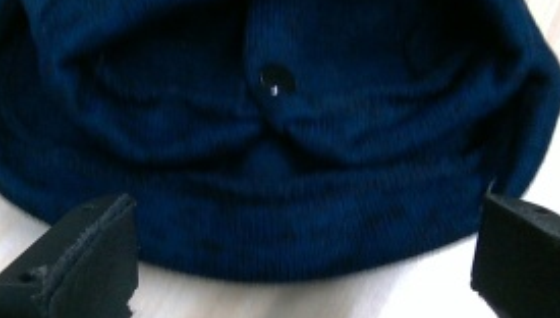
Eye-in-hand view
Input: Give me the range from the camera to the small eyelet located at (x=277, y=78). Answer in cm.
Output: Roughly 15.0 cm.
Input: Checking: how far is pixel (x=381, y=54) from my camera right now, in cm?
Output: Roughly 16.3 cm.
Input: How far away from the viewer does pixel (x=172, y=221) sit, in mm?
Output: Roughly 137 mm.
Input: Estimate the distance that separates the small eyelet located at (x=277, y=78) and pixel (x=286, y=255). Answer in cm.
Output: Roughly 5.9 cm.
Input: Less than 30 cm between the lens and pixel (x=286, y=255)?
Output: Yes.
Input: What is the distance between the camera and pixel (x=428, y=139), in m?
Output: Roughly 0.150 m.
